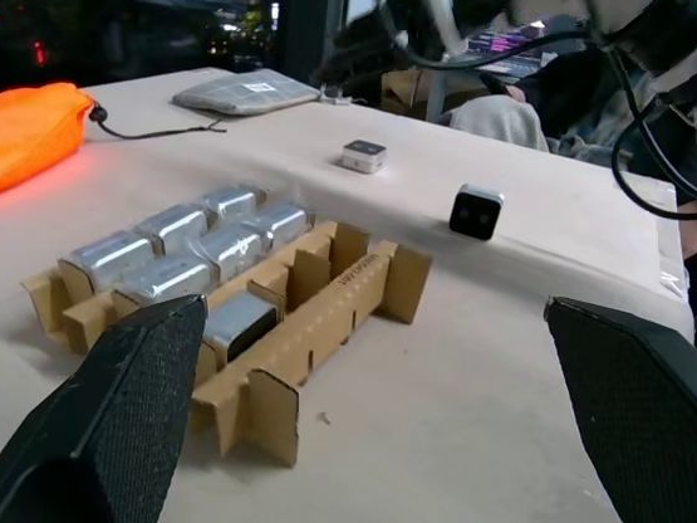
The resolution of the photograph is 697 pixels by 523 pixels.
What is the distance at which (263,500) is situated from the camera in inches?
8.10

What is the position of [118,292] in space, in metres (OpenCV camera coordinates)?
(-0.114, 0.015, 0.240)

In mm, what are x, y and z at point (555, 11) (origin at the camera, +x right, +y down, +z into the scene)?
(137, -166, 337)

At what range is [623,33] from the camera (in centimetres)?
32.2

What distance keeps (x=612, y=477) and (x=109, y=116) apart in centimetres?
67.6

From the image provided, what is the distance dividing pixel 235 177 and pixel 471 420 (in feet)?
1.119

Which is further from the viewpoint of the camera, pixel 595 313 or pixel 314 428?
pixel 314 428

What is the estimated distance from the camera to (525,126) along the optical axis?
84.7 centimetres

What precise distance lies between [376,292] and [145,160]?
32.9 centimetres

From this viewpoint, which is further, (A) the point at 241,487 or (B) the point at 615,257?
(B) the point at 615,257

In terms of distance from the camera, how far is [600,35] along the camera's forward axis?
0.332 m

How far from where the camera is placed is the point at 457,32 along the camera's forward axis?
0.343 meters

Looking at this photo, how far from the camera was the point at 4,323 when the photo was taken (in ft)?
0.912

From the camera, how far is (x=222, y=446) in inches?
8.28

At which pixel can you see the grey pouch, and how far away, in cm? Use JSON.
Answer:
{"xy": [245, 92], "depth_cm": 69.5}

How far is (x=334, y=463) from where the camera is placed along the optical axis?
0.226 m

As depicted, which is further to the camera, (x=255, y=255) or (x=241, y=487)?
(x=255, y=255)

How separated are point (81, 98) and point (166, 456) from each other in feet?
1.685
